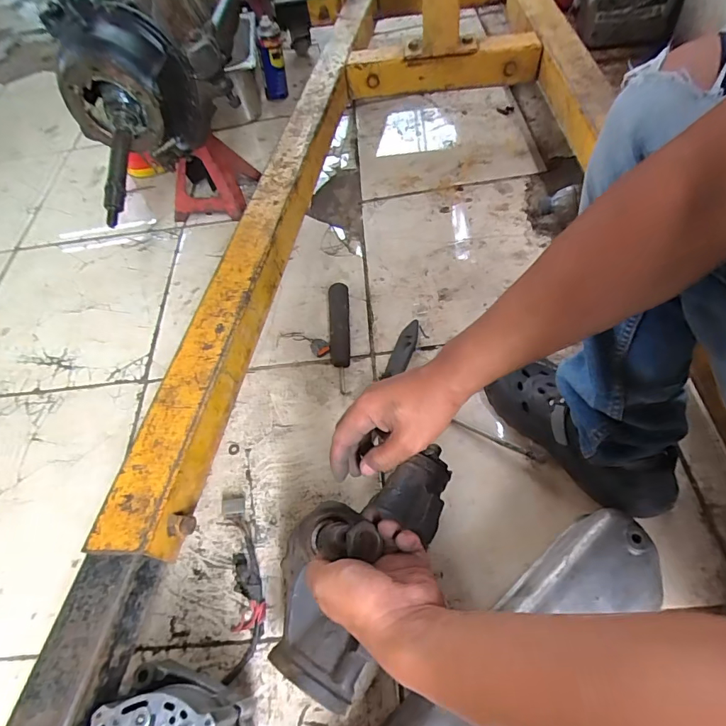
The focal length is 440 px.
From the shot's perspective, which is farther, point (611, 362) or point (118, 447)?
point (118, 447)

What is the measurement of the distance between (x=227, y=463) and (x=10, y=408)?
15.67 inches

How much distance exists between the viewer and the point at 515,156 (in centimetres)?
91.7

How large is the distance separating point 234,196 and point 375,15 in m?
0.56

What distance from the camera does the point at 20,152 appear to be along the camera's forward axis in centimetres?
110.8

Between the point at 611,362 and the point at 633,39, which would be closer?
the point at 611,362

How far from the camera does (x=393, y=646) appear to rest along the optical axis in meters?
0.27

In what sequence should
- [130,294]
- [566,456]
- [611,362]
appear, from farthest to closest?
[130,294]
[566,456]
[611,362]

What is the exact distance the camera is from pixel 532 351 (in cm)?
34.6

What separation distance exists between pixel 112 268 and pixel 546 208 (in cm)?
85.4

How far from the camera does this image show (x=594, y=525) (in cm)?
49.5

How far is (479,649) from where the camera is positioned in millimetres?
250

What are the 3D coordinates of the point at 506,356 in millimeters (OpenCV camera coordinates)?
(113, -5, 347)

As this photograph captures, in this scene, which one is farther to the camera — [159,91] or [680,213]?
[159,91]

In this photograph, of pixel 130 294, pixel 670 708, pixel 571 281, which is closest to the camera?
pixel 670 708

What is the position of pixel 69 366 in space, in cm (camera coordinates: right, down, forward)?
(-51.6, 0.6, 77.5)

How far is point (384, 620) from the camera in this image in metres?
0.29

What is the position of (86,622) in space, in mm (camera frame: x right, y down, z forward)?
(-262, 246, 417)

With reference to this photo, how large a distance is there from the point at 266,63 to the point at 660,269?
113.3 cm

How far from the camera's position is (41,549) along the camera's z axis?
61.0 centimetres

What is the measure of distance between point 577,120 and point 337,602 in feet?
2.60

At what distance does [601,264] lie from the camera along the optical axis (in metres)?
0.30

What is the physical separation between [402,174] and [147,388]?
0.68 meters
